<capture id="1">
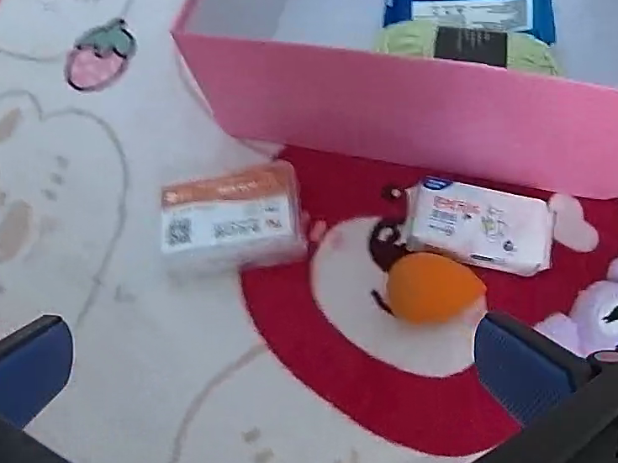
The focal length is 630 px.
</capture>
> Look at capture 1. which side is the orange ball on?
Right.
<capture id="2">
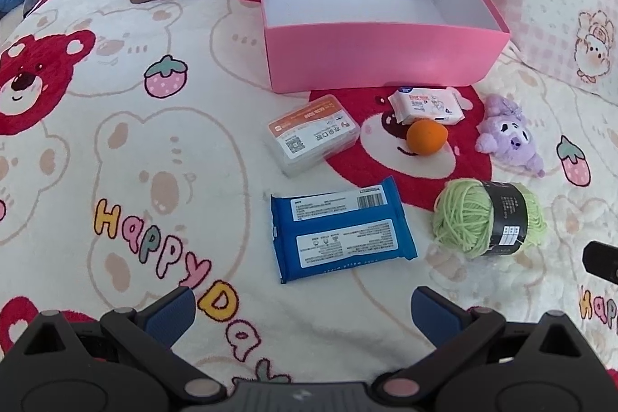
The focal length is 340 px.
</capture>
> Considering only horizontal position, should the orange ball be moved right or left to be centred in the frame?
Left.
